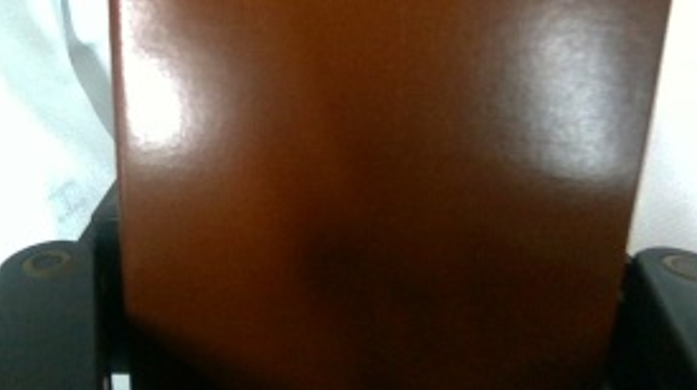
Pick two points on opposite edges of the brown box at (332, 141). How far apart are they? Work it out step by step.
True span ≈ 6.2 cm
Edge pixels: (120, 141), (645, 141)
Span in pixels = 645 − 120 = 525 px
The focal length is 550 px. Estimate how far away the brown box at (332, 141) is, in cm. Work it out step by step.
Distance = focal length × true span ÷ span in pixels = 550 × 6.2 ÷ 525 = 6.5 cm
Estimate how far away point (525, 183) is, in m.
0.07
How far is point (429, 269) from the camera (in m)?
0.07
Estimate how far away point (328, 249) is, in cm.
6.9
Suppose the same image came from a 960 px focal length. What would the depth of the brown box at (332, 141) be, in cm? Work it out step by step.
Distance = focal length × true span ÷ span in pixels = 960 × 6.2 ÷ 525 = 11.3 cm
